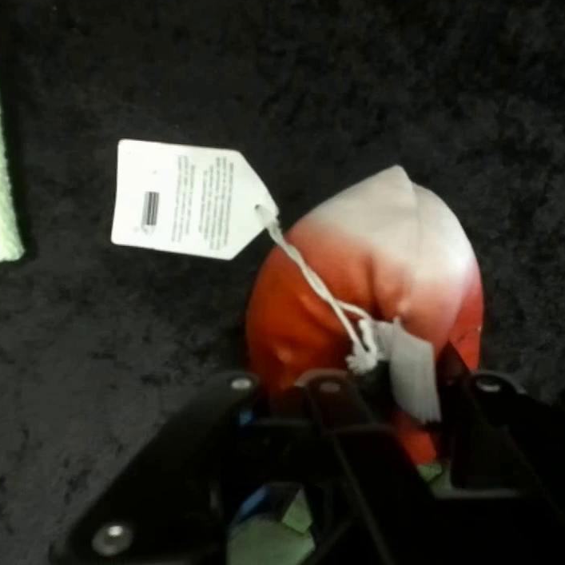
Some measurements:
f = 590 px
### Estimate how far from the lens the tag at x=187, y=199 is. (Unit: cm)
Approximately 17.8 cm

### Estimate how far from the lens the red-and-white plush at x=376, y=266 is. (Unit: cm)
Approximately 14.4 cm

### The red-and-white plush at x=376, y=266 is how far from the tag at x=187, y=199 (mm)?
Approximately 66 mm

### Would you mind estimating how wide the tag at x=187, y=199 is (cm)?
Approximately 3.2 cm

